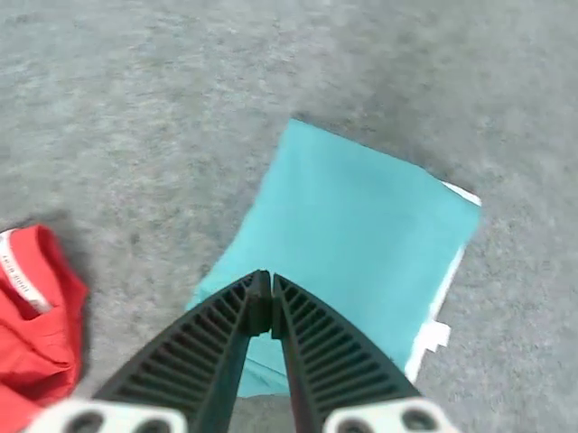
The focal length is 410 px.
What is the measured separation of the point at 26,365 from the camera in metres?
0.266

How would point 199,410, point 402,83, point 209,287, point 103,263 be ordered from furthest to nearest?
1. point 402,83
2. point 103,263
3. point 209,287
4. point 199,410

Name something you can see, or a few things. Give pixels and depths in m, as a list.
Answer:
- teal shirt (361,235): 0.264 m

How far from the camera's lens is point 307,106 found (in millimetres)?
306

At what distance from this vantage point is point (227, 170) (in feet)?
0.971

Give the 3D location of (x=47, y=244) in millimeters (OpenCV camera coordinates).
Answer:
(-164, 18, 268)

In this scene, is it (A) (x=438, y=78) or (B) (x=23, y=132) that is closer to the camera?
(B) (x=23, y=132)

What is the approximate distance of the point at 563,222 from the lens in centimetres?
32.1

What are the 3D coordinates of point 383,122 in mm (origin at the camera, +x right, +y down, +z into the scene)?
(65, -73, 312)

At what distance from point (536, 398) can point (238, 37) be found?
1.158ft

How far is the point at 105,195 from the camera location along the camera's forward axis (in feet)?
0.940

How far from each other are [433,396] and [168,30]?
332 millimetres

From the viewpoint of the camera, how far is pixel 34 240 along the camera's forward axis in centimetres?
25.9

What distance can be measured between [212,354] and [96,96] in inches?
10.24

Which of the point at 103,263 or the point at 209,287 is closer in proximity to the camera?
the point at 209,287

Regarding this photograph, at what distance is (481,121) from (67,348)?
338 mm

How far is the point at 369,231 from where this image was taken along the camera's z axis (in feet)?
0.869

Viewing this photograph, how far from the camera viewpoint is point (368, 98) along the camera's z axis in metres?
0.312
